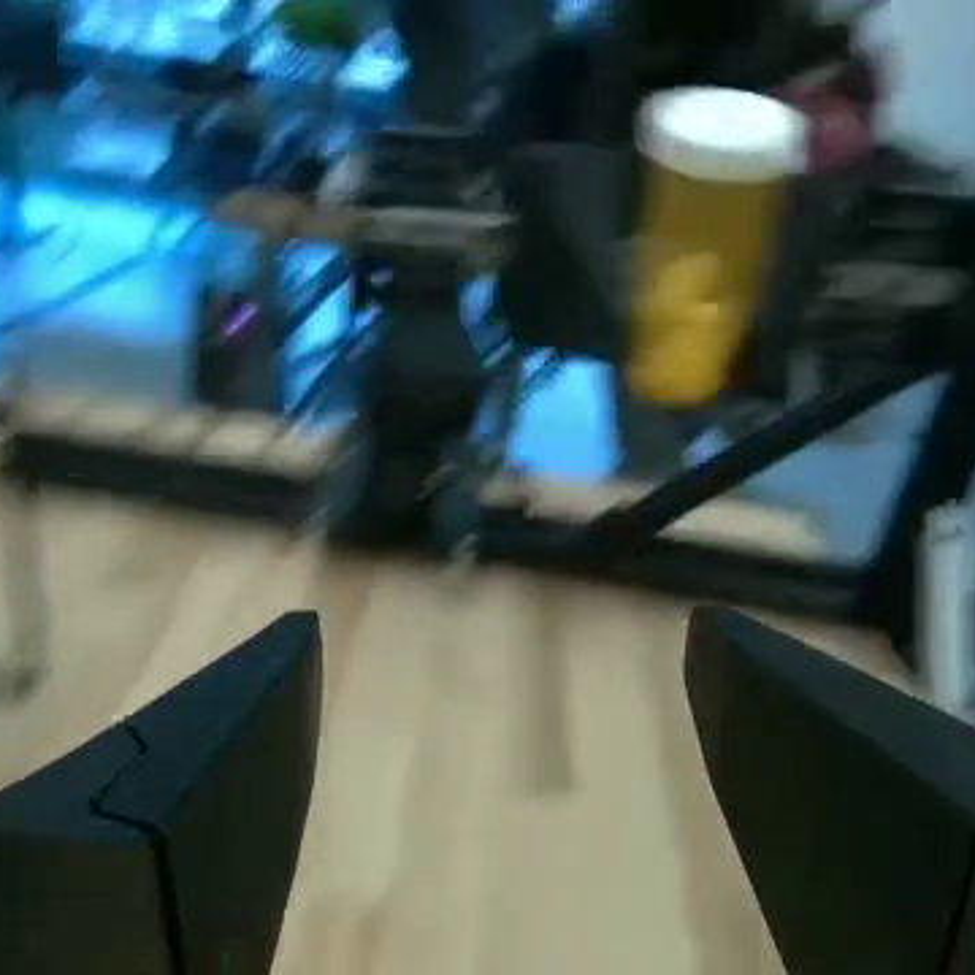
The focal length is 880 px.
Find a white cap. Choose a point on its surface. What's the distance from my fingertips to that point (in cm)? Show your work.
Where the fingertips would meet: pixel (504, 649), depth ≈ 11.0 cm
White cap: pixel (719, 134), depth ≈ 16.5 cm
Ahead = object depth - fingertip depth = 16.5 - 11.0 = 5.5 cm
Right of the fingertips ≈ 4.6 cm
Down from the fingertips ≈ -8.8 cm
Straight-line distance = sqrt(ahead^2 + right^2 + down^2) = sqrt(5.5^2 + 4.6^2 + (-8.8)^2) = 11.4 cm
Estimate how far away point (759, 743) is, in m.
0.087
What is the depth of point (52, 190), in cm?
367.6
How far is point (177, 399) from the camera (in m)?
2.789
